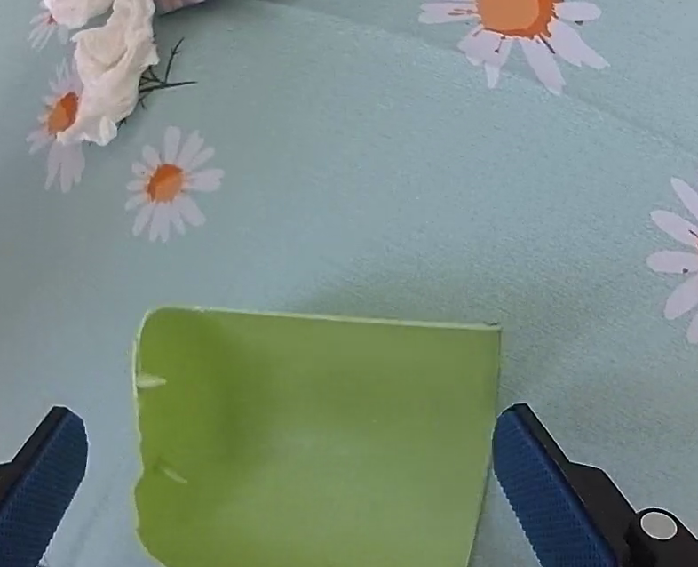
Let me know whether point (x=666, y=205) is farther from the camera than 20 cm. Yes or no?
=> no
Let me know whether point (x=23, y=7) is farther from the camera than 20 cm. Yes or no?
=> yes
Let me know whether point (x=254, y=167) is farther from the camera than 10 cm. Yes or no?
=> yes
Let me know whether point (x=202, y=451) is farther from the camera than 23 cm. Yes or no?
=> no
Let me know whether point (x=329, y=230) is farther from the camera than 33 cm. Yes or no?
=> no
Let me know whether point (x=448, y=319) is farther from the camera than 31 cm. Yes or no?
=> no
